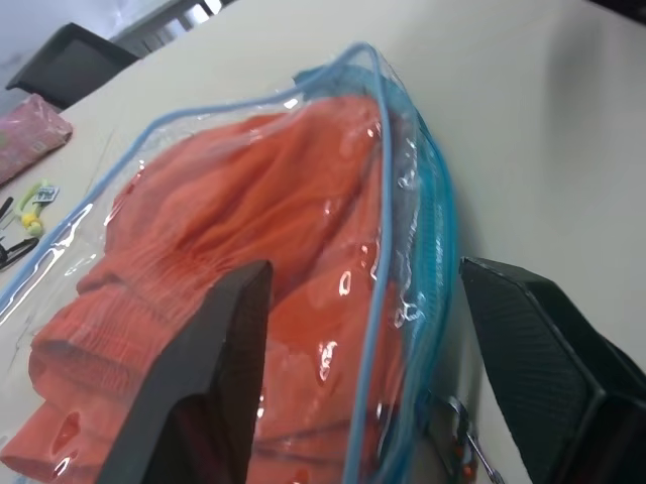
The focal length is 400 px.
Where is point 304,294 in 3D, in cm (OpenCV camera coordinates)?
(-0.6, 1.7, 13.5)

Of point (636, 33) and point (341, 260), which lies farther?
point (636, 33)

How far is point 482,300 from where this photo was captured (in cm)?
9.0

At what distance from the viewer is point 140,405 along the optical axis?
5.9 cm

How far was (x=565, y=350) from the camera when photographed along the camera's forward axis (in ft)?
0.207

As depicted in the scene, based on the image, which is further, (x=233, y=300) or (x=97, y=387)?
(x=97, y=387)

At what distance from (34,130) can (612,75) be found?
689 millimetres

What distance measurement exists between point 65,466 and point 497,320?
15.7 cm

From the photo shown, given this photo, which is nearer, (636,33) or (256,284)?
(256,284)

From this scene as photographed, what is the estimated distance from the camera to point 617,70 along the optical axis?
0.198 metres

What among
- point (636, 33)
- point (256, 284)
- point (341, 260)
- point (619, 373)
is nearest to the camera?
point (619, 373)

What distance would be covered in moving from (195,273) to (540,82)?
0.678 ft

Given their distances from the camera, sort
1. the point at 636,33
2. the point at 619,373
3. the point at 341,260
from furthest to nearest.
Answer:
the point at 636,33 → the point at 341,260 → the point at 619,373

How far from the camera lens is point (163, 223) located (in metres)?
0.185

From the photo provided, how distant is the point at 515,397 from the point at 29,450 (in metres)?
0.174

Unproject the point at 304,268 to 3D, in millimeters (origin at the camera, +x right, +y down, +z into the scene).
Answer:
(-6, 9, 142)

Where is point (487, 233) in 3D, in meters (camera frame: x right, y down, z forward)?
(0.067, -0.004, 0.160)

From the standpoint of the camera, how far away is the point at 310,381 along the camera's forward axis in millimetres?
116

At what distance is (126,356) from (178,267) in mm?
40

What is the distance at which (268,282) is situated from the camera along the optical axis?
3.86 inches

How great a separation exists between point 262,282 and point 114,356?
0.099m

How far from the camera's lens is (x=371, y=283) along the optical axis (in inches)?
4.86

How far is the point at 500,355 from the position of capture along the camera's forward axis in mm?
81
